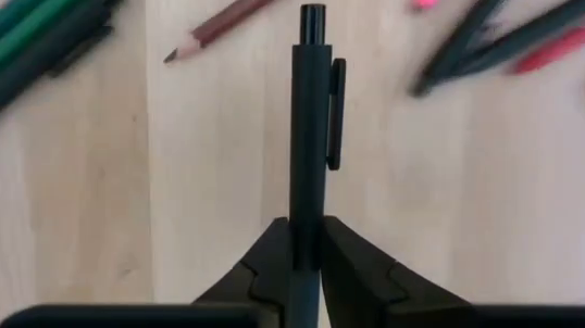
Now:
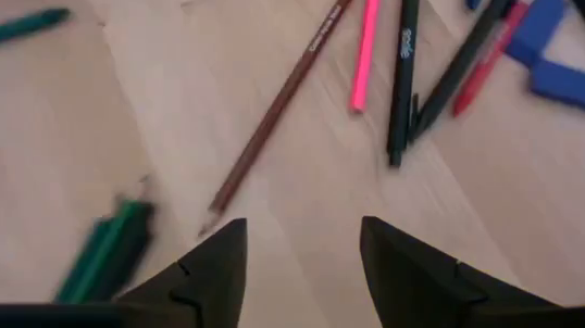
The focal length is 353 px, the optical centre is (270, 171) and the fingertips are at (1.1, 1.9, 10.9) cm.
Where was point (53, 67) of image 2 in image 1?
out of view
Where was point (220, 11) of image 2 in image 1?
out of view
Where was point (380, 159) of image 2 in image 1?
[407, 80]
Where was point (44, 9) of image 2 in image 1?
out of view
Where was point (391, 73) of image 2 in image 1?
out of view
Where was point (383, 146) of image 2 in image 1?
[419, 69]
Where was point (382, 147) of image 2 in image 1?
[417, 70]
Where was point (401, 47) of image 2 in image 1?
out of view
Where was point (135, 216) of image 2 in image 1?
out of view
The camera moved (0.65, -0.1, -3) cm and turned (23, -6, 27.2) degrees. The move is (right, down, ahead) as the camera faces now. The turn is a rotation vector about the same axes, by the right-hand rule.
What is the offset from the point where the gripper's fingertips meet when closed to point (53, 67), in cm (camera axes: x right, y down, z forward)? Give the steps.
Match in image 1: out of view, so can't triangulate
Depth ≈ 19.7 cm
Right of the camera = (x − centre x) × depth ÷ focal length = (53 − 270) × 19.7 ÷ 353 = -12.1 cm
Down from the camera = (y − centre y) × depth ÷ focal length = (67 − 171) × 19.7 ÷ 353 = -5.8 cm
From the fingertips = (right, down, depth) − fingertips = (-12.1, -5.8, 19.7) − (1.1, 1.9, 10.9) = (-13.2, -7.7, 8.8) cm
Would the fingertips close on that exact spot? no
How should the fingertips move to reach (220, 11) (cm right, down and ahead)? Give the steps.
Match in image 1: out of view, so can't triangulate
Depth ≈ 20.9 cm
Right of the camera = (x − centre x) × depth ÷ focal length = (220 − 270) × 20.9 ÷ 353 = -3.0 cm
Down from the camera = (y − centre y) × depth ÷ focal length = (11 − 171) × 20.9 ÷ 353 = -9.5 cm
From the fingertips = (right, down, depth) − fingertips = (-3.0, -9.5, 20.9) − (1.1, 1.9, 10.9) = (-4.1, -11.4, 10.0) cm
Would the fingertips close on that exact spot? no
